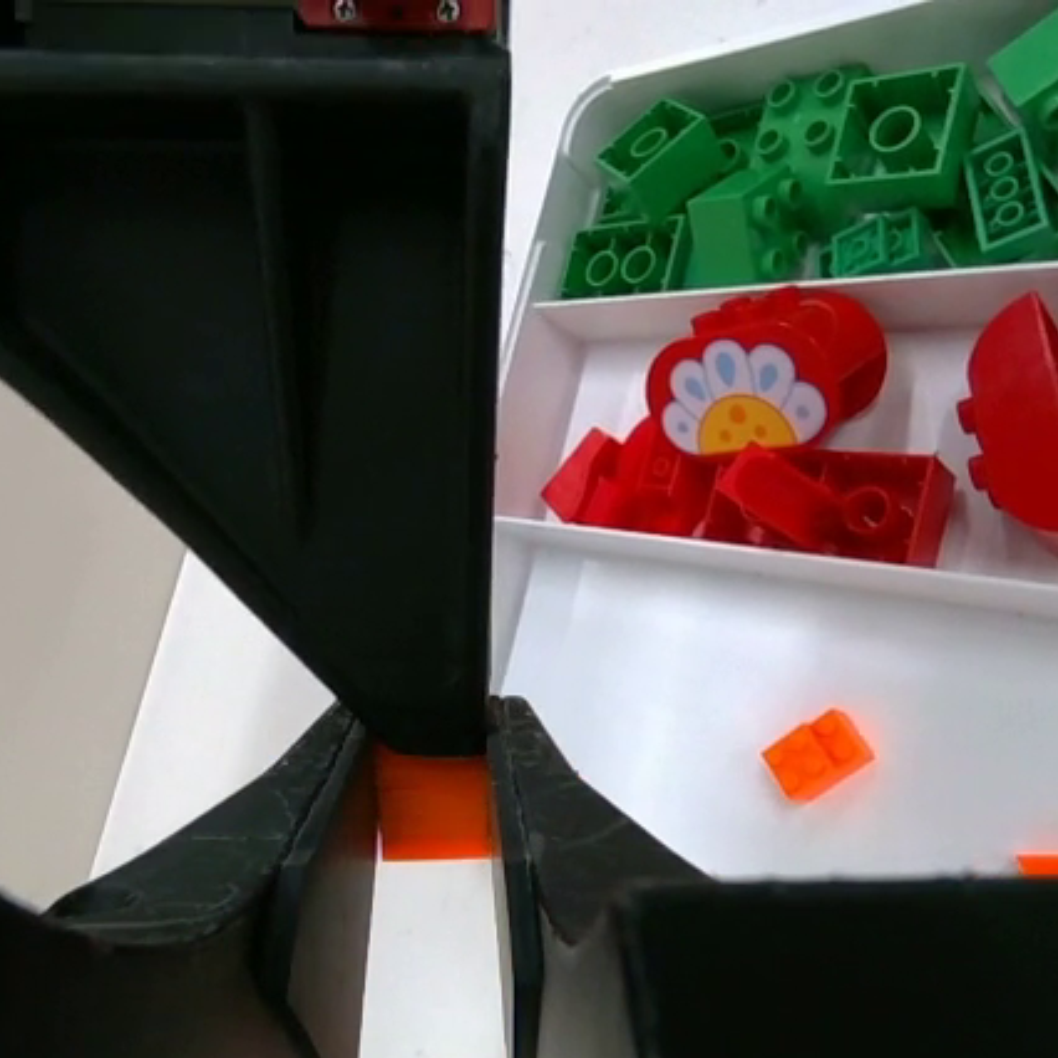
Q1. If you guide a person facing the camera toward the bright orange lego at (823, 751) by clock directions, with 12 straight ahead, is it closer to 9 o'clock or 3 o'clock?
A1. 9 o'clock

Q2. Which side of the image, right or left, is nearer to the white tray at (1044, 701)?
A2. Right

